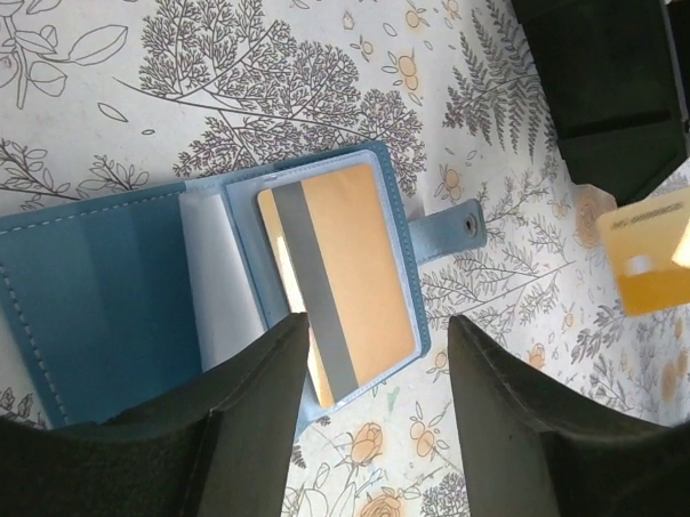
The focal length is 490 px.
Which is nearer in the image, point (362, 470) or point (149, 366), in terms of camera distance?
point (149, 366)

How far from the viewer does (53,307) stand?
116mm

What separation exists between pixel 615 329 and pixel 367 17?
0.304 meters

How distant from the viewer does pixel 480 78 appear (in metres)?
0.266

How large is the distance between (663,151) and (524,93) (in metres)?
0.087

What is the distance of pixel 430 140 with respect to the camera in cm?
24.2

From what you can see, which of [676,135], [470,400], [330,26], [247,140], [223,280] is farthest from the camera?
[676,135]

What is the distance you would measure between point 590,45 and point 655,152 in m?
0.072

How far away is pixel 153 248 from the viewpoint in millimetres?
138

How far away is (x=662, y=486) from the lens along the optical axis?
40 millimetres

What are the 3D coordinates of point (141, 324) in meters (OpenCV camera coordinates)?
(-0.052, 0.017, 0.130)

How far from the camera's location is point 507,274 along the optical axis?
0.283 meters

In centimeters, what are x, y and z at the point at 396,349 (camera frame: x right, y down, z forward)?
(2.3, 4.0, 21.2)

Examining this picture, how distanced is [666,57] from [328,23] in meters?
0.175

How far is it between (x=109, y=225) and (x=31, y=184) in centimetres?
3.5

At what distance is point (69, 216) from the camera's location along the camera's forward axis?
0.401 ft

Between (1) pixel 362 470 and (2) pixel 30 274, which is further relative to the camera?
(1) pixel 362 470

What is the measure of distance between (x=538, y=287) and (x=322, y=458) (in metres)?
0.177

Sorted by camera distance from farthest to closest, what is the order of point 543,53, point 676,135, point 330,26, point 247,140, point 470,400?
point 543,53
point 676,135
point 330,26
point 247,140
point 470,400

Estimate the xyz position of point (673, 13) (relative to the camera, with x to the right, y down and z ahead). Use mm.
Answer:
(221, -166, 310)

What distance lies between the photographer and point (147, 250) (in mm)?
137

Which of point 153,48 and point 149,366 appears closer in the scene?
point 149,366

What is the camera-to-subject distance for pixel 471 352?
107mm
